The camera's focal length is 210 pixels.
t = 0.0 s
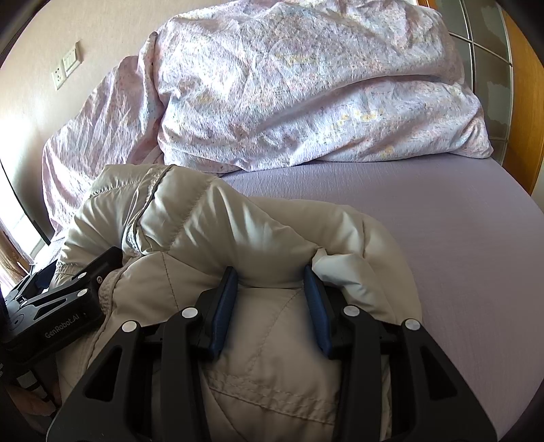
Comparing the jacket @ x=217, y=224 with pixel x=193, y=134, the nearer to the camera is the jacket @ x=217, y=224.
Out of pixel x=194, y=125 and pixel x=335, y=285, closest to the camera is pixel x=335, y=285.
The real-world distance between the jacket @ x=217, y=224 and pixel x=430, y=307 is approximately 5.9 inches.
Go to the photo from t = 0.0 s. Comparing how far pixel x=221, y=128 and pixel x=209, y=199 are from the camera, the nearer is pixel x=209, y=199.
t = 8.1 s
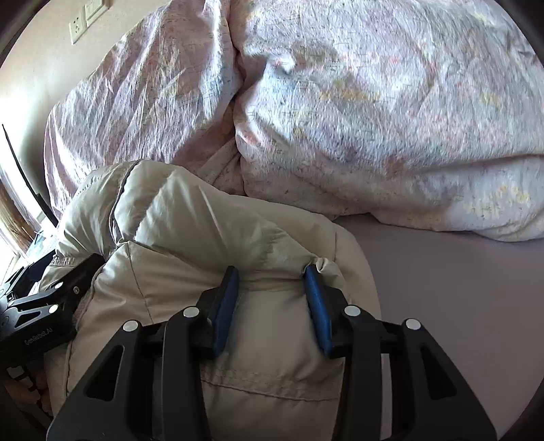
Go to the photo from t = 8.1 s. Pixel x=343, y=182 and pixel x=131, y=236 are 6.5 inches apart.
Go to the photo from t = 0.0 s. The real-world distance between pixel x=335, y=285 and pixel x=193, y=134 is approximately 11.6 inches.
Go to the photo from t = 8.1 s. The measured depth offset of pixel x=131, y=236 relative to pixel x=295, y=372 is 1.6 inches.
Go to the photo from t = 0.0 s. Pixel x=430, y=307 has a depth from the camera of 4.1 inches.
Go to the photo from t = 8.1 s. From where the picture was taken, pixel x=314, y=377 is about 2.7 inches away.
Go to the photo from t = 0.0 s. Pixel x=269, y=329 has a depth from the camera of 3.4 inches.
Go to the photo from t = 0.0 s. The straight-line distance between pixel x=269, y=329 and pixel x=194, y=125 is 11.6 inches.
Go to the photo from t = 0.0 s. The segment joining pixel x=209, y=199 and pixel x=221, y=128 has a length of 8.0 inches.
